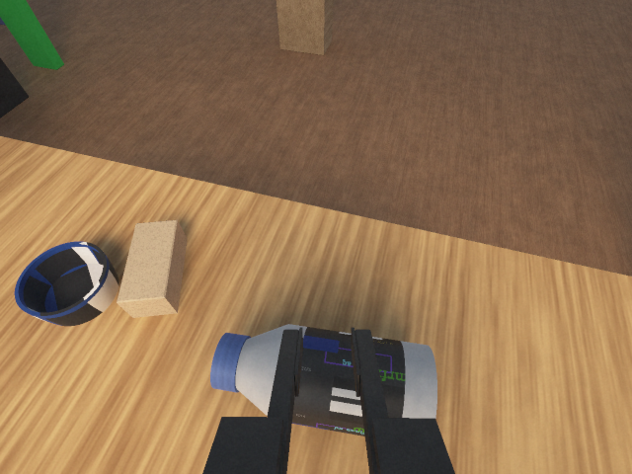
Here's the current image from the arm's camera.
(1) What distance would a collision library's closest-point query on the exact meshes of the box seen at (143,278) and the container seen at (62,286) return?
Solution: ~1.2 centimetres
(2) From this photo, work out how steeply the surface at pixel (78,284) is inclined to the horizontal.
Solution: ~0 deg
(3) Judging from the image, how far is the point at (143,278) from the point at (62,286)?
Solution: ~7.3 centimetres
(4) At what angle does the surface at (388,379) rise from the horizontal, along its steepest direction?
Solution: ~6 deg
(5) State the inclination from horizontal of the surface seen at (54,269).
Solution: ~82 deg
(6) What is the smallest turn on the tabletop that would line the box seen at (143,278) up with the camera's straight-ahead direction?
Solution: ~6 deg
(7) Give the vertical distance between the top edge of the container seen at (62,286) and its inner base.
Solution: ~2.2 centimetres
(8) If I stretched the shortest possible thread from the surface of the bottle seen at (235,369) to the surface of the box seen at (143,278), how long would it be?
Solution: ~5.0 centimetres
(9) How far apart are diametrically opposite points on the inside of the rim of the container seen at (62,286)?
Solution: ~5.1 centimetres
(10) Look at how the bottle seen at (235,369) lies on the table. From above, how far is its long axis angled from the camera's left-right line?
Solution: ~9 deg
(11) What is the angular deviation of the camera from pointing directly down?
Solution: ~36 deg
